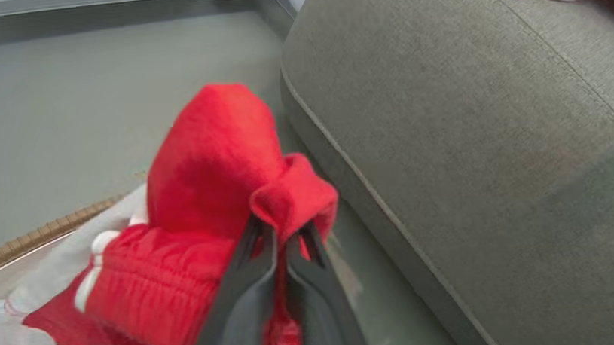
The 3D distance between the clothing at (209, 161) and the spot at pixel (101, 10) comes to 61.8 centimeters.
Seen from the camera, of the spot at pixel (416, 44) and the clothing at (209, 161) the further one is the spot at pixel (416, 44).
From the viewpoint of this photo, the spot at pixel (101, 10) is 57.1 centimeters away.
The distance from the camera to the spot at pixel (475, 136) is 34.3 centimeters.
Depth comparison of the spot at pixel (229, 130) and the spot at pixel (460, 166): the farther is the spot at pixel (460, 166).
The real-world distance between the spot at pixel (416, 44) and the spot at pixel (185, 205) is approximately 31.2 centimeters.
